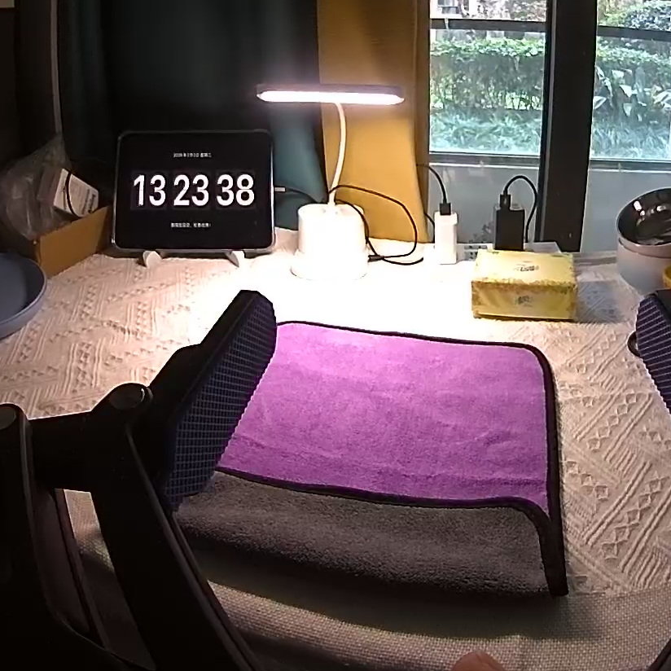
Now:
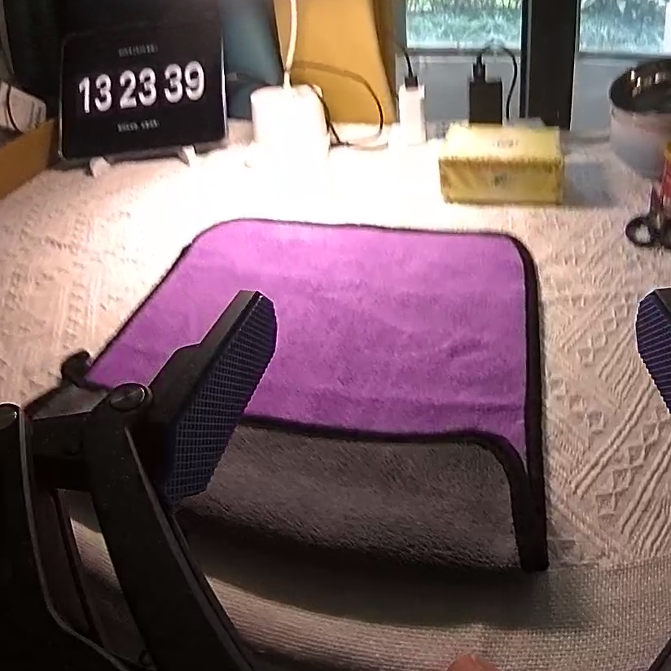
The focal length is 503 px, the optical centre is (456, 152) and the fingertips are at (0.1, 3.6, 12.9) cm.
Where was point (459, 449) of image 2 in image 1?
[498, 511]
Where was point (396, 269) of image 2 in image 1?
[438, 375]
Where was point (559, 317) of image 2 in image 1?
[573, 415]
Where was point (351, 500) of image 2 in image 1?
[418, 548]
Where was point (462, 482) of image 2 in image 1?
[502, 535]
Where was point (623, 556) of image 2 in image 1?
[623, 588]
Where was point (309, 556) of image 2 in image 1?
[389, 589]
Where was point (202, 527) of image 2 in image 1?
[299, 571]
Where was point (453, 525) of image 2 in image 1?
[498, 564]
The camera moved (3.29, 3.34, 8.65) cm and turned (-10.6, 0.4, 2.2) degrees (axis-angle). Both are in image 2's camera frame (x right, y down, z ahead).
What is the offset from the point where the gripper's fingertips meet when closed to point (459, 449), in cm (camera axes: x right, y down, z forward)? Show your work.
In image 1: (498, 511)
Lens distortion: too large to triangulate
Depth ≈ 22.6 cm
Right of the camera ≈ 0.2 cm
Down from the camera ≈ 15.3 cm
From the fingertips = (right, down, depth) - fingertips = (0.2, 15.3, 22.6) - (0.1, 3.6, 12.9) = (0.1, 11.7, 9.7) cm
Between the fingers? no
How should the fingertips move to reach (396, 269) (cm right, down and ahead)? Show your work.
In image 1: (438, 375)
Lens distortion: noticeable, but triangulation still works here
With the camera's turn undone = (438, 375) rotated by (10.6, -0.4, -2.2) degrees = (442, 272)
Disparity in x = 442 - 396 = 46 px
Pixels from centre = 442 - 456 = -14 px
Depth = (focal length × move right - pixels from centre × move ahead) / disparity = (503 × 3.29 - (-14) × 8.65) / 46 = (1654.87 - (-121.1)) / 46 = 1775.97 / 46 = 38.6 cm
Right of the camera ≈ -4.8 cm
Down from the camera ≈ 9.3 cm
From the fingertips = (right, down, depth) - fingertips = (-4.8, 9.3, 38.6) - (0.1, 3.6, 12.9) = (-4.9, 5.7, 25.7) cm
Between the fingers? no
